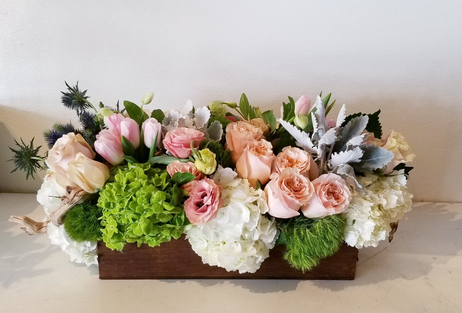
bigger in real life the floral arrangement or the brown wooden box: floral arrangement
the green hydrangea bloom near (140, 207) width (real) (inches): 5
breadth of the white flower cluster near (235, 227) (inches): 6
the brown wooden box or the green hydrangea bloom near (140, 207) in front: green hydrangea bloom
